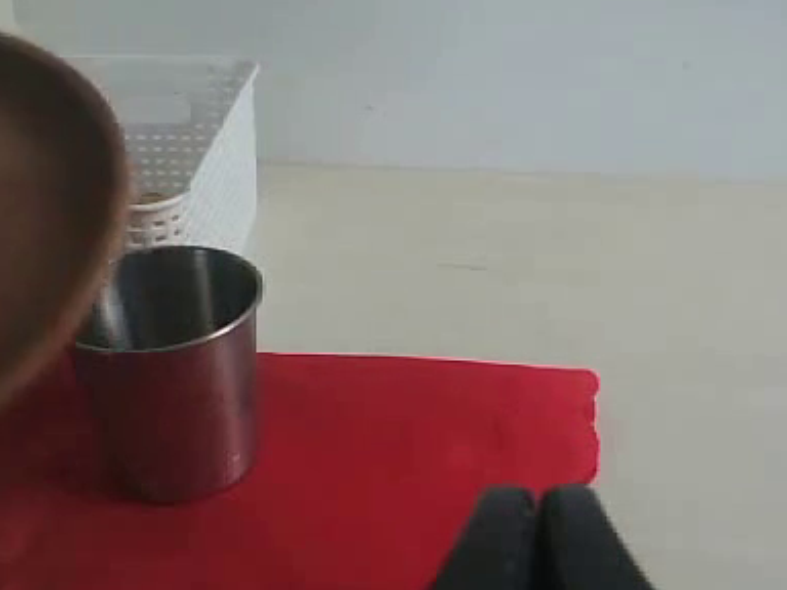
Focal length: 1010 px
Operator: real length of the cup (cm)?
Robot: 10.2 centimeters
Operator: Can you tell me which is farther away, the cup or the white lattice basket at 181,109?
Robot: The white lattice basket
